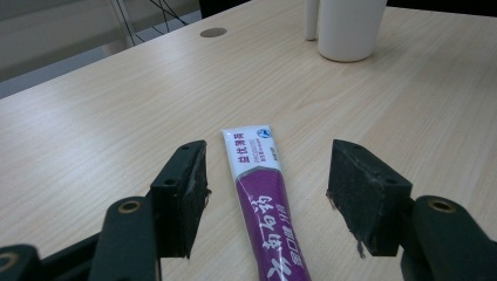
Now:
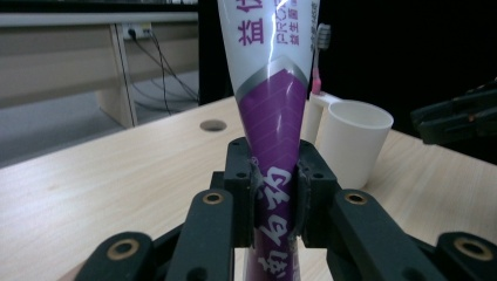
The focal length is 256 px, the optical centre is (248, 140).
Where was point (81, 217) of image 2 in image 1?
[99, 111]
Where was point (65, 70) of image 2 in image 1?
[67, 27]
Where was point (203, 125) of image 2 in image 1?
[203, 34]
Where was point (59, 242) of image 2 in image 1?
[84, 129]
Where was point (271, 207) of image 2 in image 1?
moved
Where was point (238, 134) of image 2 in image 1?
[239, 34]
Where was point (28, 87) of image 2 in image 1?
[39, 49]
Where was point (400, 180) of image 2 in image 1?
[410, 47]
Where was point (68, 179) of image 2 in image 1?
[83, 89]
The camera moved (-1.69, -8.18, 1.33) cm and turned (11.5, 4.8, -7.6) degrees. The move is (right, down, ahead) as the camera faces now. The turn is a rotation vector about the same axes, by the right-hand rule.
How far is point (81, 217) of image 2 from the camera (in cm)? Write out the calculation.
Match in image 1: (99, 111)
Lens distortion: small
Without the rotation = (99, 111) rotated by (-11.5, -4.8, 7.6) degrees = (73, 140)
Parallax in y = 140 - 217 = -77 px
Pixels from centre = 140 - 140 = 0 px
Depth = (focal length * move down - pixels from centre * move ahead) / parallax = (256 * (-8.18) - 0 * 1.33) / (-77) = (-2094.08 - 0) / (-77) = -2094.08 / (-77) = 27.2 cm
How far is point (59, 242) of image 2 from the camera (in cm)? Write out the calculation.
Match in image 1: (84, 129)
Lens distortion: small
Without the rotation = (84, 129) rotated by (-11.5, -4.8, 7.6) degrees = (51, 157)
Parallax in y = 157 - 242 = -85 px
Pixels from centre = 157 - 140 = 17 px
Depth = (focal length * move down - pixels from centre * move ahead) / parallax = (256 * (-8.18) - 17 * 1.33) / (-85) = (-2094.08 - 22.61) / (-85) = -2116.69 / (-85) = 24.9 cm
